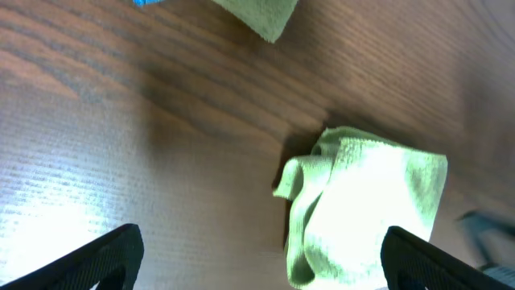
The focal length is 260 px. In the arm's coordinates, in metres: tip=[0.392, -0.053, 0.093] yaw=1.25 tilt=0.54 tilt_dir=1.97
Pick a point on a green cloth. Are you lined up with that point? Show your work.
Green cloth: at (362, 188)
Going straight down, the gripper lands at: (199, 177)
Offset right in the image: about 0.117 m
Offset up in the image: about -0.011 m
Image right, in the arm's axes = (cos(yaw), sin(yaw)) = (cos(1.25), sin(1.25)) = (0.315, 0.949)
Image up, in the arm's axes = (-sin(yaw), cos(yaw)) = (-0.949, 0.315)
Move = offset right * image right + offset up * image up = 0.117 * (0.315, 0.949) + (-0.011) * (-0.949, 0.315) = (0.047, 0.108) m
Goal = tip + move = (0.392, -0.053) + (0.047, 0.108) = (0.439, 0.055) m
Length of the move = sqrt(0.047^2 + 0.108^2) = 0.118 m
Lined up (within 0.02 m)? 0.118 >= 0.02, so no
